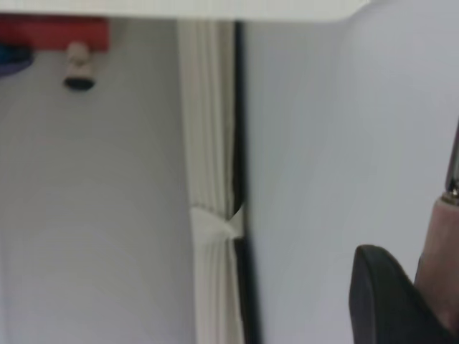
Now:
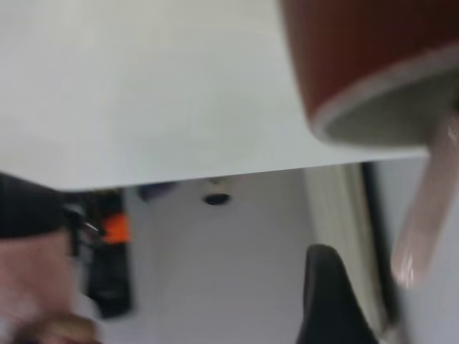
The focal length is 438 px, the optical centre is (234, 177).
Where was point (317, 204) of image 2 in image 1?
[186, 92]
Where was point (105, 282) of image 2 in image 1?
out of view
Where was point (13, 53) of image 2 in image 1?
out of view
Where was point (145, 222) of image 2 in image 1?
out of view
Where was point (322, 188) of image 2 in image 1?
[192, 75]
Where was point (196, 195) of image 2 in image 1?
[55, 77]
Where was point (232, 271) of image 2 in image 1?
[93, 160]
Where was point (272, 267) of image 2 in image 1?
[137, 158]
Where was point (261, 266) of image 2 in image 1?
[125, 156]
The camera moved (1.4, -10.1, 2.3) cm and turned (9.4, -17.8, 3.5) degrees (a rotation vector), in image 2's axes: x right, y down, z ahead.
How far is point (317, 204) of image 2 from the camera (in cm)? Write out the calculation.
In image 1: (186, 92)
Lens distortion: small
Corrected for the turn = (186, 92) rotated by (-9.4, 17.8, -3.5) degrees = (320, 164)
Parallax in y = 164 - 204 = -40 px
Pixels from centre = 164 - 177 = -13 px
Depth = (focal length * move down - pixels from centre * move ahead) / parallax = (438 * (-10.1) - (-13) * 2.3) / (-40) = (-4423.8 - (-29.9)) / (-40) = -4393.9 / (-40) = 109.8 cm
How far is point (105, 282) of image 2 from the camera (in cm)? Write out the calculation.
In image 1: out of view, so can't triangulate
Depth by eye ≈ 133.3 cm
